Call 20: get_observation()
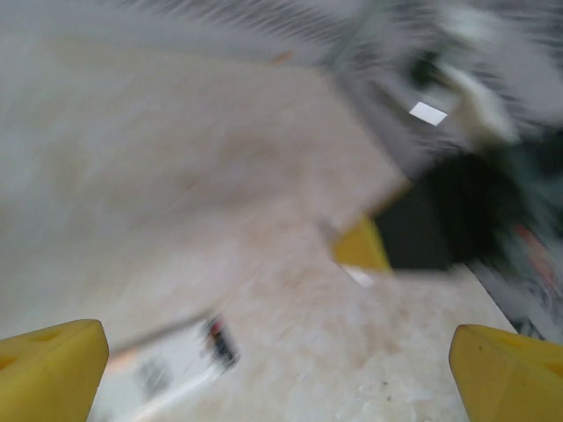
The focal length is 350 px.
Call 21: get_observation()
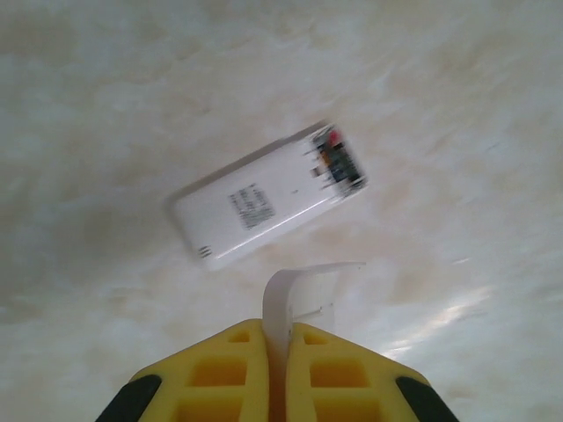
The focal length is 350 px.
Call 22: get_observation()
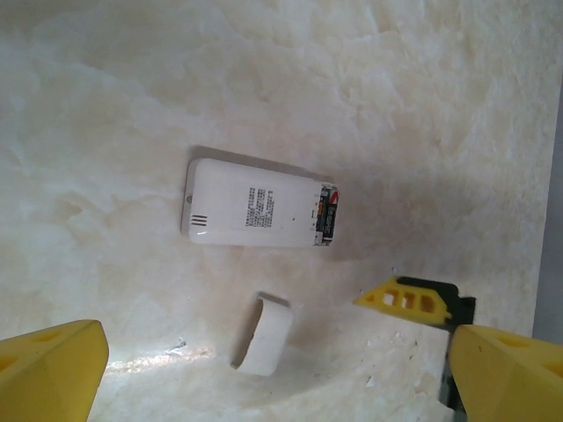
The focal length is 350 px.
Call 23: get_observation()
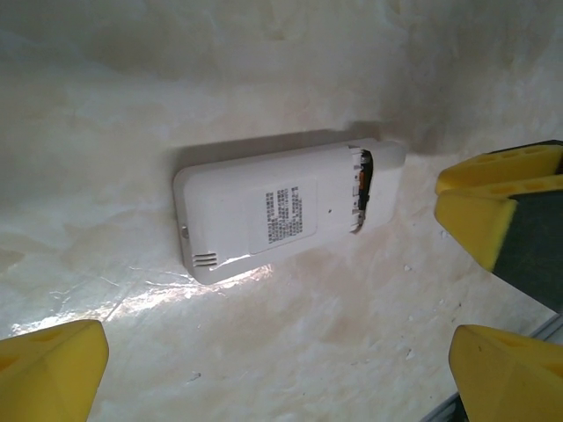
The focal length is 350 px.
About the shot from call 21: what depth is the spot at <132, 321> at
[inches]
Maybe 9.1 in.
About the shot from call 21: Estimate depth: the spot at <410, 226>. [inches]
The spot at <410, 226> sits about 9.8 in away.
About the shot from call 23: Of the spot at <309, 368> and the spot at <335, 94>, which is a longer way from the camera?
The farther one is the spot at <309, 368>.
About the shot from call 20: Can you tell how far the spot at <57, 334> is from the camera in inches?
Roughly 3.2 in from the viewpoint.
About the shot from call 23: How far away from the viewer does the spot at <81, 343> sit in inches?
It's 3.3 in away.
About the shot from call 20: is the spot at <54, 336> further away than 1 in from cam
yes
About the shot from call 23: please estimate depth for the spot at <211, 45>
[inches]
Maybe 5.8 in.
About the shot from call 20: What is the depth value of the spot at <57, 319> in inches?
The depth is 10.7 in.
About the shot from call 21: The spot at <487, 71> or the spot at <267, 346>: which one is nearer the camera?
The spot at <267, 346> is closer to the camera.
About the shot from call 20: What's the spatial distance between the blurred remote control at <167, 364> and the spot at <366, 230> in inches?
About 8.0 in, straight-line.
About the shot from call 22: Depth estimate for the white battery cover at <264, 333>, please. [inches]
Around 10.2 in.
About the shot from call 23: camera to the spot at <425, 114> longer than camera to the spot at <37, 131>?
yes
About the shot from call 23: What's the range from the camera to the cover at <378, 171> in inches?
It's about 8.0 in away.
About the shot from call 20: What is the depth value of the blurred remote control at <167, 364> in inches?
It's roughly 11.1 in from the lens.
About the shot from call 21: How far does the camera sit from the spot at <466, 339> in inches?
It's roughly 9.5 in from the lens.
